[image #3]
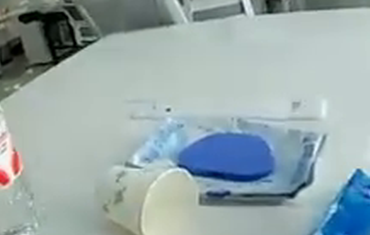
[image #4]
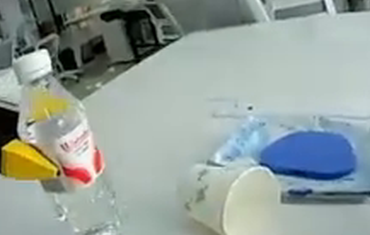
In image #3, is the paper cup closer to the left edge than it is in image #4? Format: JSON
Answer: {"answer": "yes"}
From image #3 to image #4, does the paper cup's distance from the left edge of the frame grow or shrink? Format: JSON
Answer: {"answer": "grow"}
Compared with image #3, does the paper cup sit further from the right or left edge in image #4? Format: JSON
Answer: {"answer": "left"}
